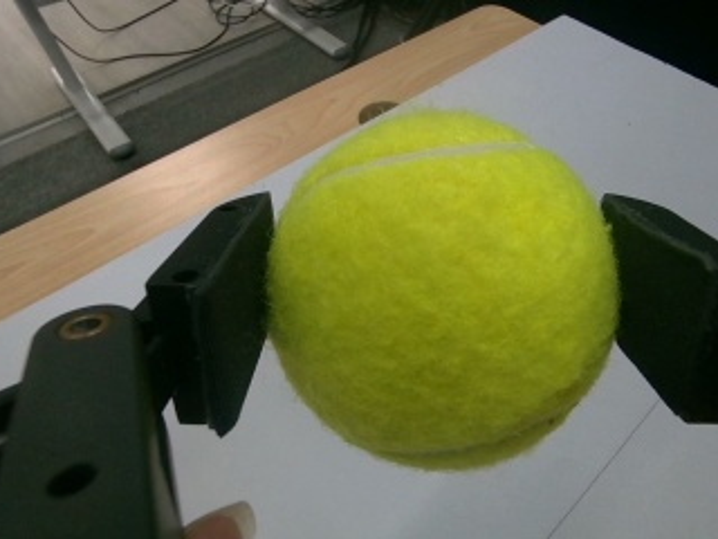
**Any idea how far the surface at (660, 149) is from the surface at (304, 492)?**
I'd say 0.374 m.

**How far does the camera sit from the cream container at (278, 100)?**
I don't see any cream container in this image.

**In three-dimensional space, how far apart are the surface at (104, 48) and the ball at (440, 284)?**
They're about 2.102 m apart.

